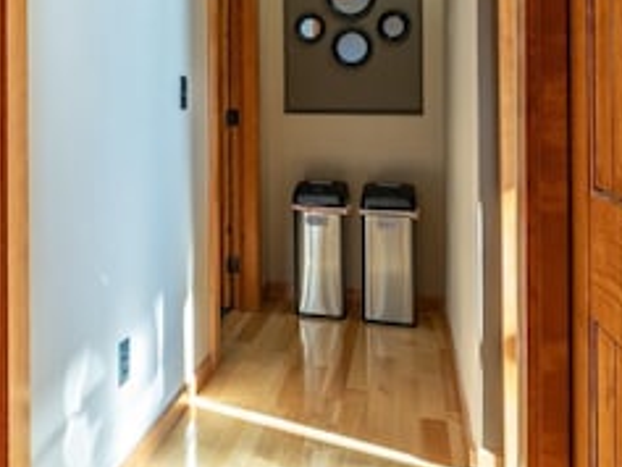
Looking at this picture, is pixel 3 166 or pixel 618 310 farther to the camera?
pixel 3 166

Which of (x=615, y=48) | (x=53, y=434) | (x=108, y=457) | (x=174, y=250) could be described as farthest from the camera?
(x=174, y=250)

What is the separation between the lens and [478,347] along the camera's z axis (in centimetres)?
247

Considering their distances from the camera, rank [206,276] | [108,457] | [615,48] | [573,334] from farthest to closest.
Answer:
[206,276] → [108,457] → [573,334] → [615,48]

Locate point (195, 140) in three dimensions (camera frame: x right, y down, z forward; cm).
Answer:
(-46, -37, 295)

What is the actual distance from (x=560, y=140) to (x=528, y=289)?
0.23m

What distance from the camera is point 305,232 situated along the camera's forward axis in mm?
4006

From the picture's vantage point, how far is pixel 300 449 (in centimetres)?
259

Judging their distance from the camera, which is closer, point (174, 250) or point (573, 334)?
point (573, 334)

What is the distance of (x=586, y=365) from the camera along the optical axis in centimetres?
120

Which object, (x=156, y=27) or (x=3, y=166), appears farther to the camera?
(x=156, y=27)

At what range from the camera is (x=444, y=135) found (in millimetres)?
4107

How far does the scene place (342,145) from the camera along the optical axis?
4.29 m

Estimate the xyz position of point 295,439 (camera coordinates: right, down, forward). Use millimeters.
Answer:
(-77, 655, 2671)

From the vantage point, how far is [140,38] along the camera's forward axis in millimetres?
2216

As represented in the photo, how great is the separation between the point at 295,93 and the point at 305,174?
0.46 metres

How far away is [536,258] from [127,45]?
1333mm

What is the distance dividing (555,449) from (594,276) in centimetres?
31

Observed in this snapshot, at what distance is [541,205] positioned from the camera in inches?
49.2

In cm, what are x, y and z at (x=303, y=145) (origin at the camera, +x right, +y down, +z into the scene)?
(-6, -50, 431)

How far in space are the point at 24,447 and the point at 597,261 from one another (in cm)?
115

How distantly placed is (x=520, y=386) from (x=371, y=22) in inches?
122

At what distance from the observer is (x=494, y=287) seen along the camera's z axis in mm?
2290
